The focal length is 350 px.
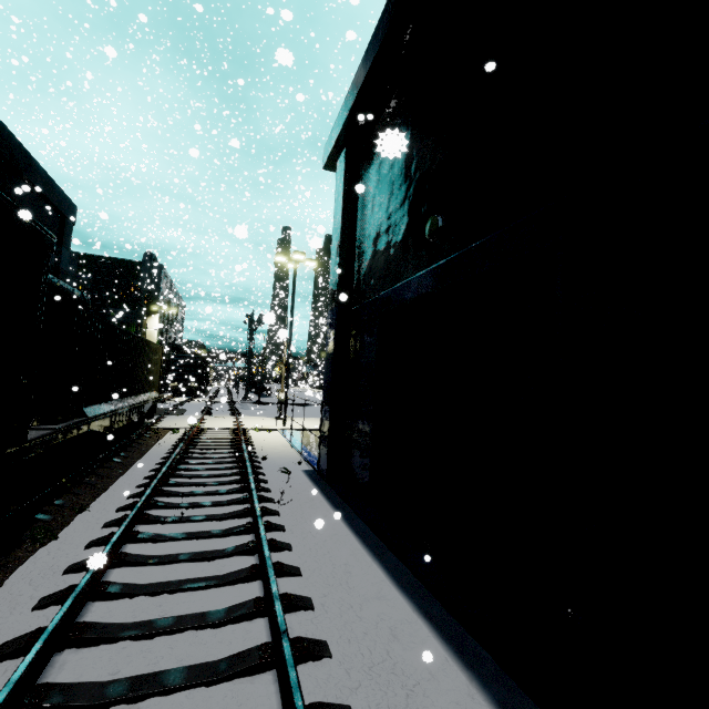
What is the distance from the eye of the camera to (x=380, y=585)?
5.02 m

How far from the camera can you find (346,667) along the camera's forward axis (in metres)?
3.40

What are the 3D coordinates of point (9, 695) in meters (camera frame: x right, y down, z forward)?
(-2.56, 2.53, 2.63)

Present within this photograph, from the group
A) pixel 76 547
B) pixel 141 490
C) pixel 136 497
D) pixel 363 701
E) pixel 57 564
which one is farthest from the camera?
pixel 141 490

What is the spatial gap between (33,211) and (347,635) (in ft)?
64.1

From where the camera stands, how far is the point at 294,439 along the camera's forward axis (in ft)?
55.1

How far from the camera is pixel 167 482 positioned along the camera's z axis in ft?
27.9

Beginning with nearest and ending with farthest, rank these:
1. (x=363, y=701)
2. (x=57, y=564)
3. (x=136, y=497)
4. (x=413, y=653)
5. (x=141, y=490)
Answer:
(x=363, y=701) < (x=413, y=653) < (x=57, y=564) < (x=136, y=497) < (x=141, y=490)

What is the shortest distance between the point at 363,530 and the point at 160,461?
738 centimetres

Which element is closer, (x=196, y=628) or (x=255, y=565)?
(x=196, y=628)

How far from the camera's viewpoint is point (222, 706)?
2922 mm

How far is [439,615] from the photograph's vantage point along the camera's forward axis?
175 inches

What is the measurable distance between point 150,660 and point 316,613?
1696mm

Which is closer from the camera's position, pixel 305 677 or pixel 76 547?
pixel 305 677

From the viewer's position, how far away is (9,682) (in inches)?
107

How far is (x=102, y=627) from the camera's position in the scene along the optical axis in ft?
11.9

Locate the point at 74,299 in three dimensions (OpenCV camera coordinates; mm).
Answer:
(-12533, -2457, 15883)

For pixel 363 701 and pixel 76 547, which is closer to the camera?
pixel 363 701

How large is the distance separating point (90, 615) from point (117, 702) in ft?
4.62

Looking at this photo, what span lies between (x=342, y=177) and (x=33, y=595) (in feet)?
36.6

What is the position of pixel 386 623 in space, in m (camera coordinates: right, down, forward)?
(0.38, 3.21, 4.23)

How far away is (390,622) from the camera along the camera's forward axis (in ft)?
14.0

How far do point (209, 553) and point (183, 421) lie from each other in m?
16.5
